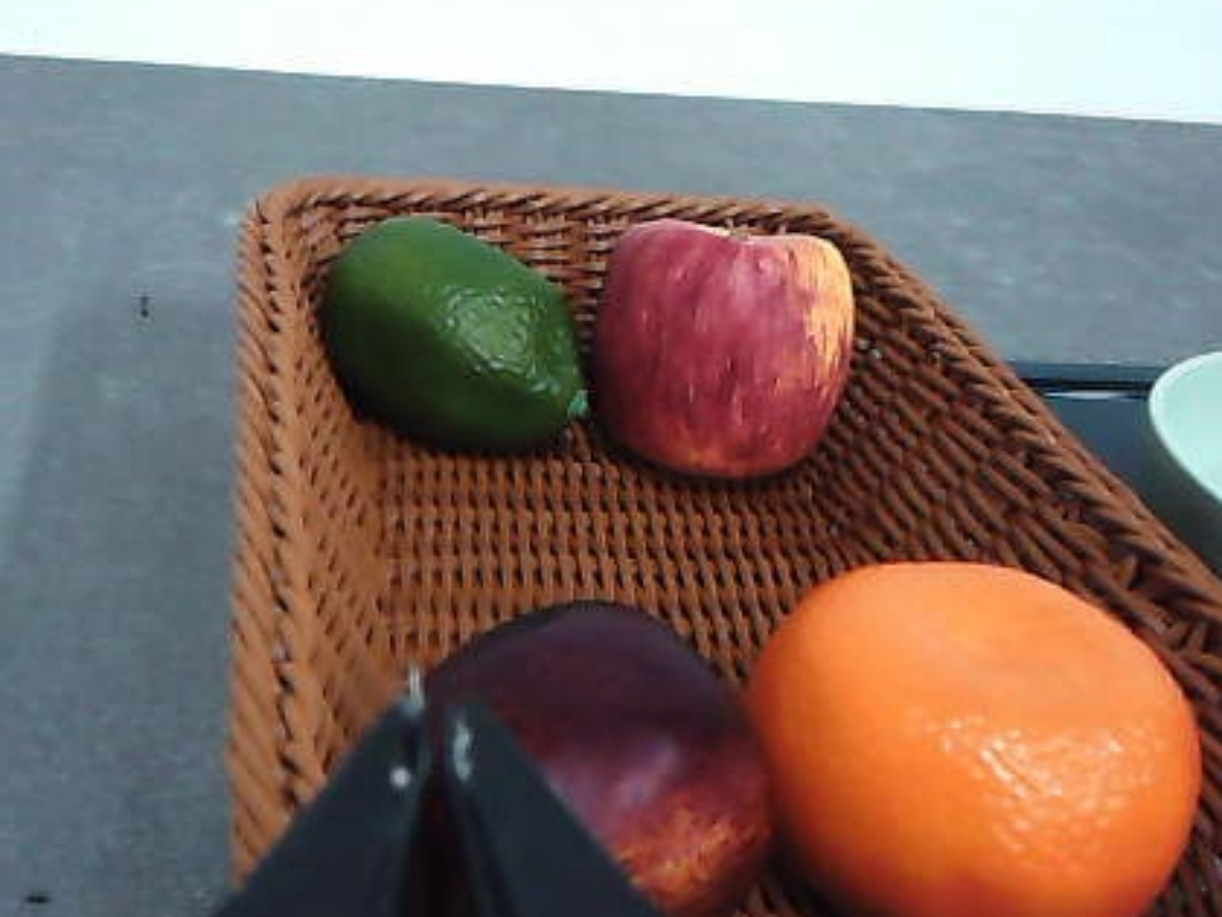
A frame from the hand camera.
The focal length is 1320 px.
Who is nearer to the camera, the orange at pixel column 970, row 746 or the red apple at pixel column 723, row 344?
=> orange
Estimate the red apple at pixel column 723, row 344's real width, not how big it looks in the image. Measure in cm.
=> 7
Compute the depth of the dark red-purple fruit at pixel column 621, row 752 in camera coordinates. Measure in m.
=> 0.20
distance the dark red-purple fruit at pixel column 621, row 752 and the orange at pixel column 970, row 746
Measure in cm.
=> 6
